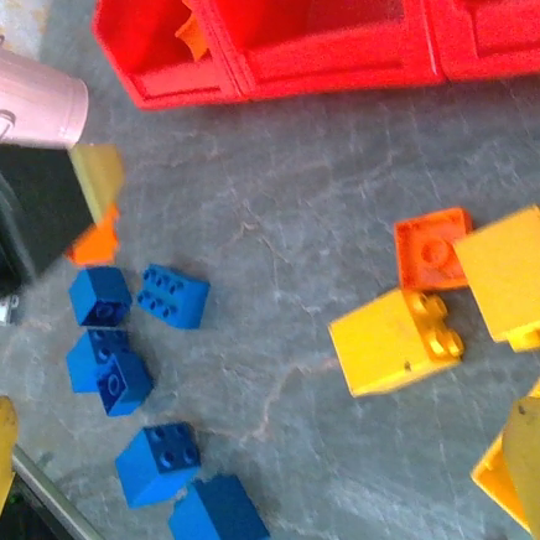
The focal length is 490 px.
(1) With columns numbered from the left edge, is the column shift that would bring the yellow brick at (x=394, y=341) to the centre negative or positive? Answer in JSON.
Solution: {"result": "negative"}
(2) Should someone who says the orange lego at (x=430, y=266) appears right of the gripper in the wrist camera view be corrected? Answer in JSON.
Solution: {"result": "no"}
(3) Which side should I shove the orange lego at (x=430, y=266) from, right or left, so it slides out of the frame across the closer side edge? Answer in JSON.
Solution: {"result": "left"}
